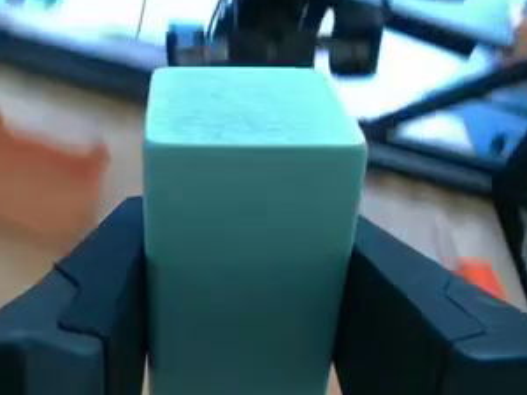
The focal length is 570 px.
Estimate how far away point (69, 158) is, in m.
0.578
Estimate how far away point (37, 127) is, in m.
0.660
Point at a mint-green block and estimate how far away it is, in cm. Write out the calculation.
Location: (253, 186)
Edge pixels: (146, 252), (350, 252)
Size in the image = 350 - 146 = 204 px
Physical size ~ 3.0 cm
Distance from the camera = focal length * physical size / size in the image = 570 * 3.0 / 204 = 8.4 cm
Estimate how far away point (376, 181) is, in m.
0.694
